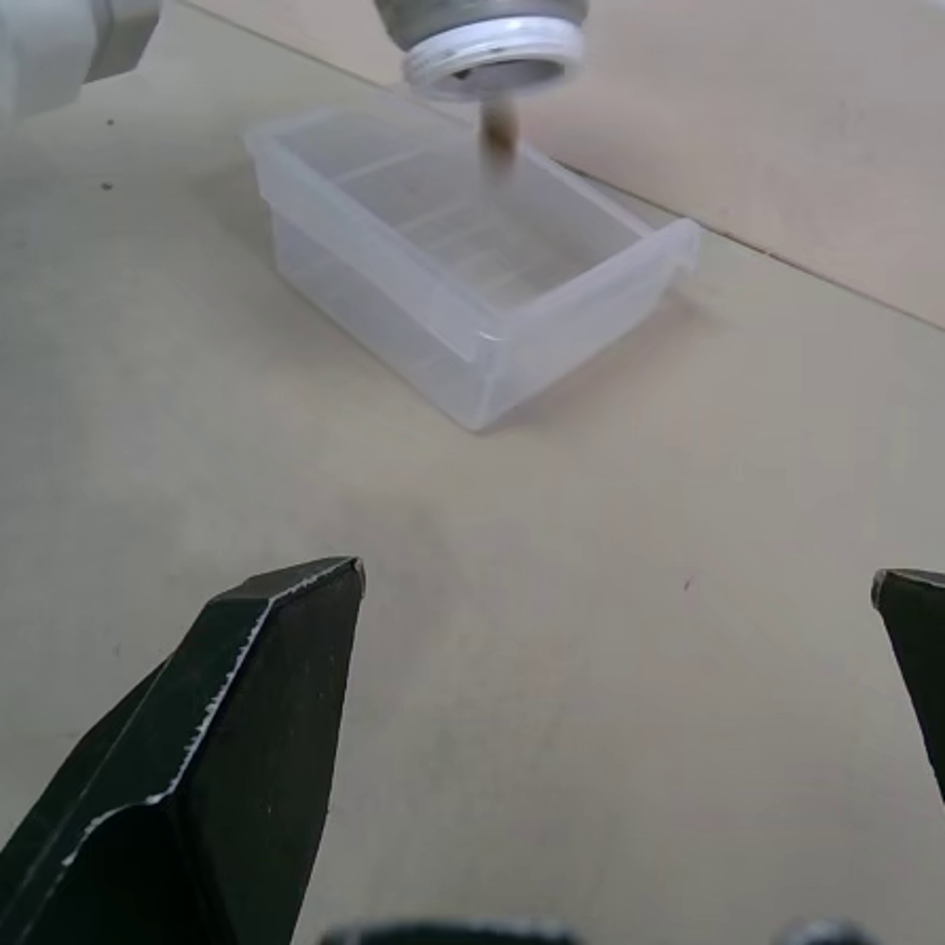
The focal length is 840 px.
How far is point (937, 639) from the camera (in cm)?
8.8
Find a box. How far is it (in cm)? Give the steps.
Location: (470, 254)
Opposite edges: (256, 174), (614, 341)
Span in the image = √((614 - 256)² + (341 - 174)²) = 395 px
Physical span ≈ 11.7 cm
Depth = focal length × physical span / span in the image = 840 × 11.7 / 395 = 24.9 cm
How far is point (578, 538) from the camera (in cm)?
22.5
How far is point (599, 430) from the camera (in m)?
0.251
